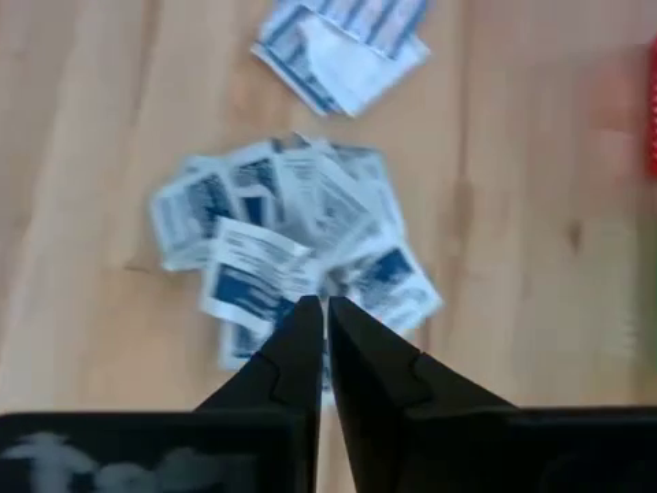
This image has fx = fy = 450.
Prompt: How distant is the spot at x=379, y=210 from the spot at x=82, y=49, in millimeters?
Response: 197 mm

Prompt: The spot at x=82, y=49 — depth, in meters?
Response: 0.249 m

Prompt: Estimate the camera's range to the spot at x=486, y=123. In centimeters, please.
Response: 27.0 cm

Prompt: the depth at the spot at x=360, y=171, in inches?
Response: 9.5 in

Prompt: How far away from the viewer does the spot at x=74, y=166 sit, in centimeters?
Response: 23.8 cm

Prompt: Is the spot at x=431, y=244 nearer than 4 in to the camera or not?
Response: No

